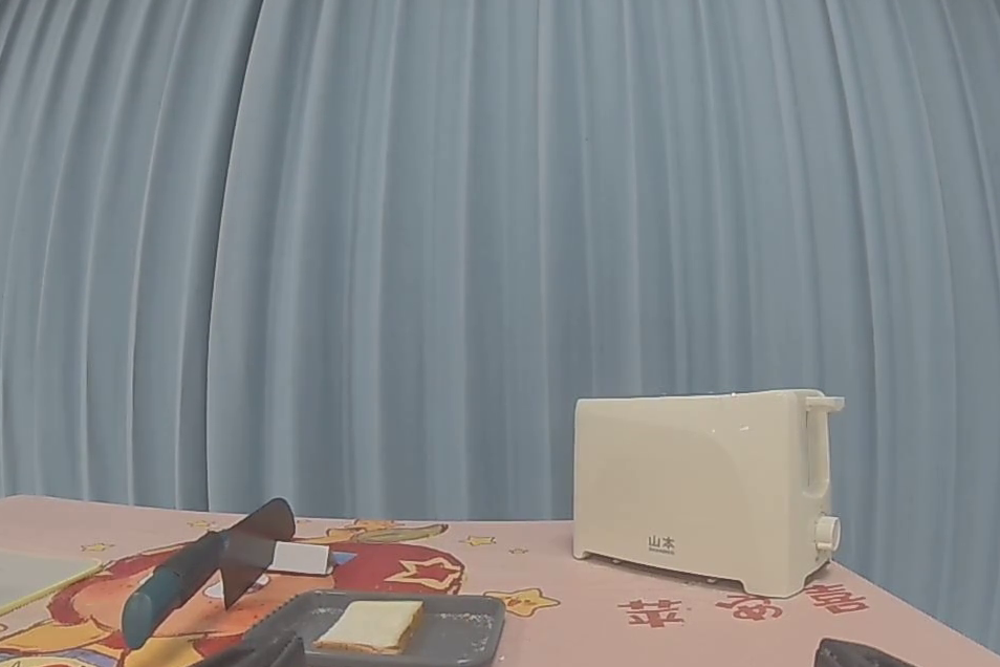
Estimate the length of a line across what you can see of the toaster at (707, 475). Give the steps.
True span ≈ 15.0 cm
Endpoints: (705, 576), (709, 396)
Span in the image = sqrt((709 - 705)^2 + (576 - 396)^2) = 180 px
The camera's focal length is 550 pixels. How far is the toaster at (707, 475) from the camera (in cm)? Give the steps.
Distance from the camera = focal length * true span / span in the image = 550 * 15.0 / 180 = 45.8 cm
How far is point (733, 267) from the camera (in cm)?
124.0
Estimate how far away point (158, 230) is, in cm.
122.7
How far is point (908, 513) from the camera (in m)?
1.21
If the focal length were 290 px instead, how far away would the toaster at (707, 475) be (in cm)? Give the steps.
Distance from the camera = focal length * true span / span in the image = 290 * 15.0 / 180 = 24.2 cm
